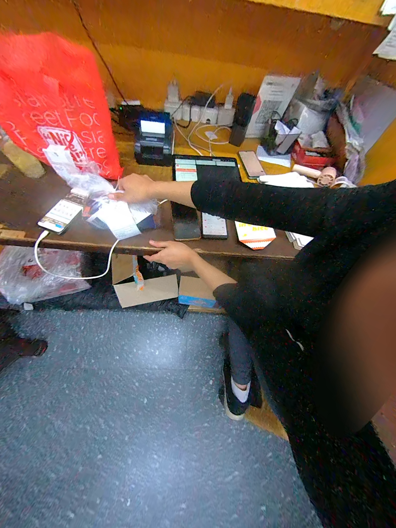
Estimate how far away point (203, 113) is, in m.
0.765
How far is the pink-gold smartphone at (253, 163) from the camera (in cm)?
69.2
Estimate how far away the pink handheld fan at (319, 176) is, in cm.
65.3
